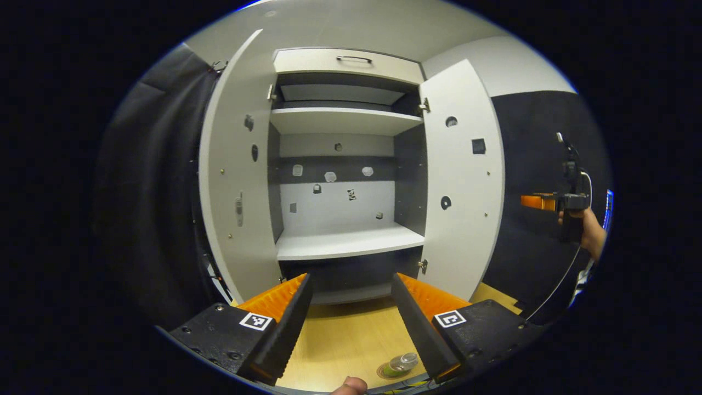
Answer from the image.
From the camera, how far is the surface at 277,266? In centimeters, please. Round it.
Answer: approx. 41 cm
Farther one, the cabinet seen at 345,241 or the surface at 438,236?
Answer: the cabinet seen at 345,241
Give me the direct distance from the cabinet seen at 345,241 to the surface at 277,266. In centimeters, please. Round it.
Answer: approx. 23 cm
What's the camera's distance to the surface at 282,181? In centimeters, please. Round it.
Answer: approx. 64 cm
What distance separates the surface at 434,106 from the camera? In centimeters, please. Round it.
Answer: approx. 41 cm
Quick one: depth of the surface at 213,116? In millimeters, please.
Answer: approx. 132 mm
